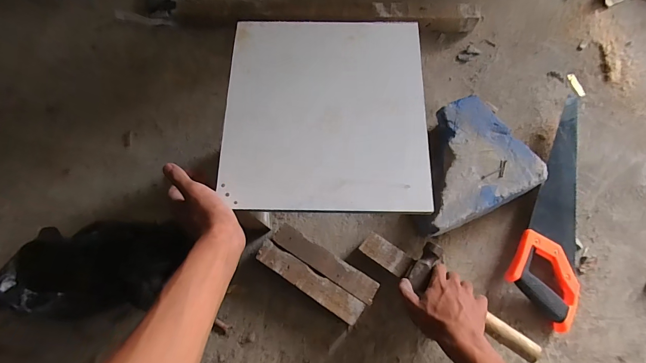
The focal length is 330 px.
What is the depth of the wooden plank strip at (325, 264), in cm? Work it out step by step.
Edges: (277, 230), (374, 295)
Real size ≈ 20.5 cm
Size in pixels = √((374 - 277)² + (295 - 230)²) = 117 px
Distance = focal length · real size / size in pixels = 330 · 20.5 / 117 = 57.8 cm
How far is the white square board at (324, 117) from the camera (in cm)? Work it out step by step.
Edges: (223, 121), (425, 121)
Real size ≈ 28.1 cm
Size in pixels = 425 - 223 = 202 px
Distance = focal length · real size / size in pixels = 330 · 28.1 / 202 = 45.9 cm
